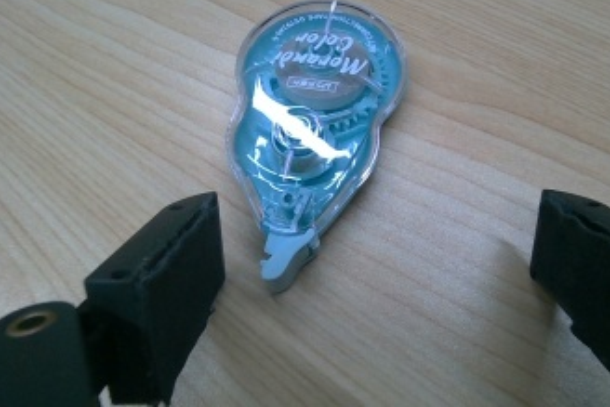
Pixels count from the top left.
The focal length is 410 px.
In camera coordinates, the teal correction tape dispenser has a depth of 118 millimetres.
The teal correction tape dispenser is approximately 43 millimetres in width.
